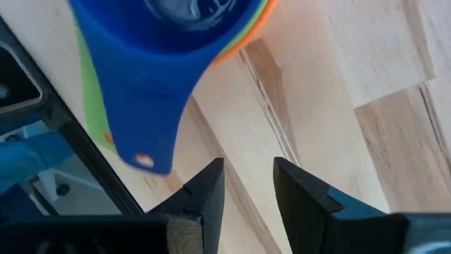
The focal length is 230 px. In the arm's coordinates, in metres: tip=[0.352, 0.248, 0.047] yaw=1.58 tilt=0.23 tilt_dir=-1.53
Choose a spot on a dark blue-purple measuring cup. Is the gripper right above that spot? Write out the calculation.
Dark blue-purple measuring cup: pixel (156, 39)
Where the gripper would land: (262, 129)
Gap right in the picture ≈ -0.044 m
Gap up in the picture ≈ 0.057 m
Picture right, in the arm's axes = (cos(yaw), sin(yaw)) = (cos(1.58), sin(1.58)) = (-0.009, 1.000)
Picture up, in the arm's axes = (-sin(yaw), cos(yaw)) = (-1.000, -0.009)
Move = gap right × picture right + gap up × picture up = -0.044 × (-0.009, 1.000) + 0.057 × (-1.000, -0.009) = (-0.057, -0.045) m
Target = tip + move = (0.352, 0.248) + (-0.057, -0.045) = (0.295, 0.203) m
Length of the move = √((-0.057)² + (-0.045)²) = 0.073 m
Lined up (within 0.02 m)? 0.073 ≥ 0.02, so no
